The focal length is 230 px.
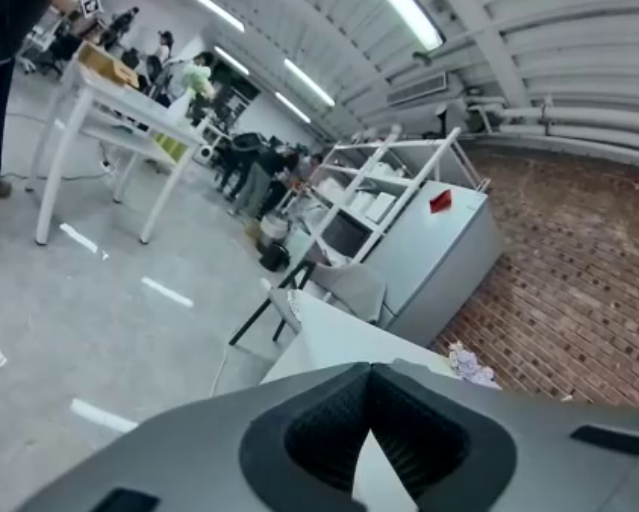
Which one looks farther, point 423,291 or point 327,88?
point 327,88

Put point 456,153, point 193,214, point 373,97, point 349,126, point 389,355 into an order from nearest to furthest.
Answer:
point 389,355, point 456,153, point 193,214, point 373,97, point 349,126

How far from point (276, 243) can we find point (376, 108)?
323.6cm

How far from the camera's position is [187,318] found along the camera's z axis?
4.060 feet

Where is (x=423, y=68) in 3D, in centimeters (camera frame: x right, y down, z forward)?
(118.1, -235.7, 215.9)

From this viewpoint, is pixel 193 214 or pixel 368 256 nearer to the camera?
pixel 368 256

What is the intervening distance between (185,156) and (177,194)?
5.331 feet

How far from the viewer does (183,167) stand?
54.57 inches

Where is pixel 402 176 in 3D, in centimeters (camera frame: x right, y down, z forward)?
(75.1, -75.1, 196.1)

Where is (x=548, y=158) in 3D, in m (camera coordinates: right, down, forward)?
(1.973, -0.888, 1.292)

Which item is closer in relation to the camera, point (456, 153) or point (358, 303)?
point (358, 303)

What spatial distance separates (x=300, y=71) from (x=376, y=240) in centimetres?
416.2

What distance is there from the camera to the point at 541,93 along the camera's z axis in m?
1.198

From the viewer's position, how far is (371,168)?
2.327 m

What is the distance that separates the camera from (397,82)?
2.783 meters

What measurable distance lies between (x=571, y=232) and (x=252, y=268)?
2732 mm

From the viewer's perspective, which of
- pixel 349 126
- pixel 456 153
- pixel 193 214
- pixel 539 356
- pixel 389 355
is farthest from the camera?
pixel 349 126

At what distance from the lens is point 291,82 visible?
15.270 ft

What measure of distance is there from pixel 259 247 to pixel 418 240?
2.021 meters

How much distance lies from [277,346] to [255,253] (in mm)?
1436

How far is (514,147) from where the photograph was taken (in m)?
1.653

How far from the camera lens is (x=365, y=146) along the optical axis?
282.7cm

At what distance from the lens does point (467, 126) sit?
201.8cm
